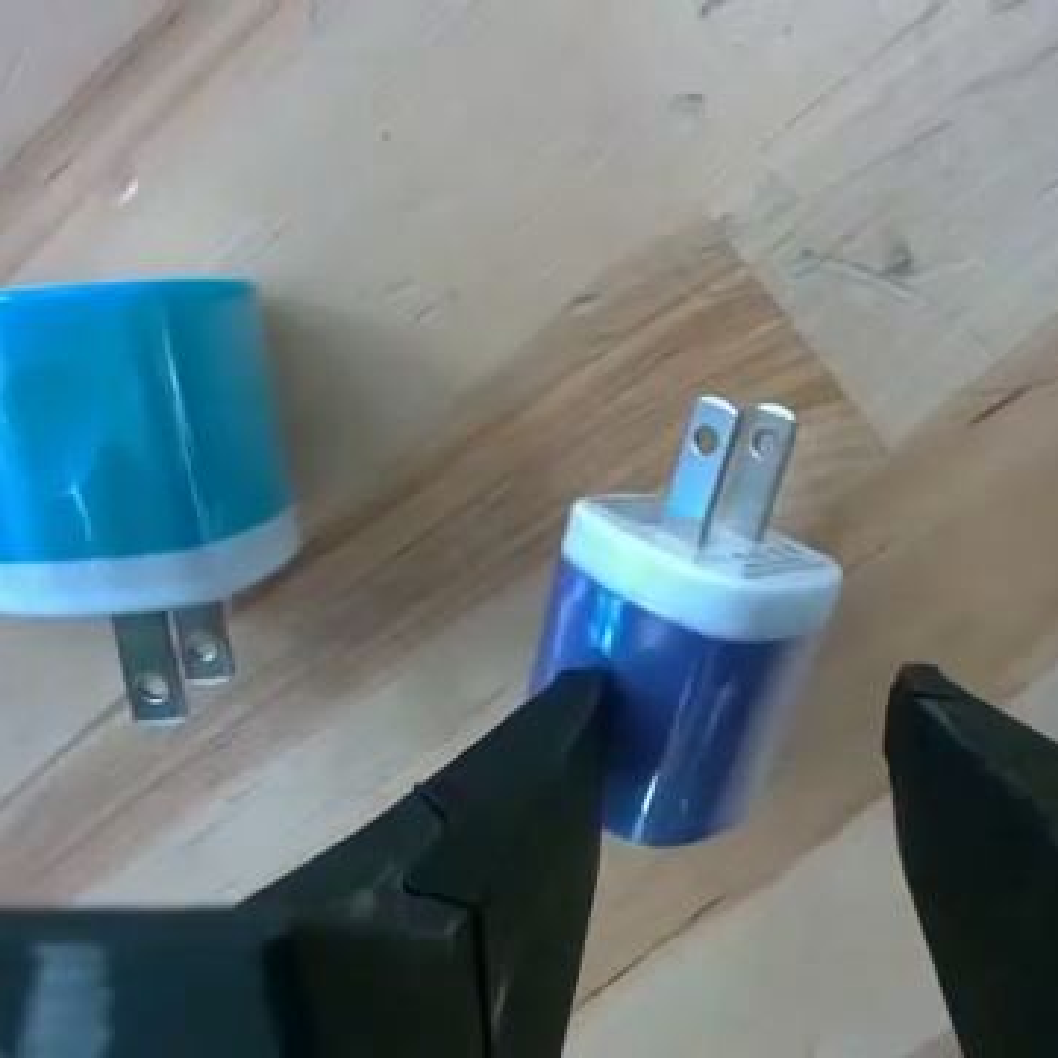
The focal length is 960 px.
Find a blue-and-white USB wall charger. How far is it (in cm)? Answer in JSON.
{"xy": [104, 377], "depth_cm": 9.5}
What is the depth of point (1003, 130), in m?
0.121
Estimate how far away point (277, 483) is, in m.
0.113
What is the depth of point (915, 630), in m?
0.139
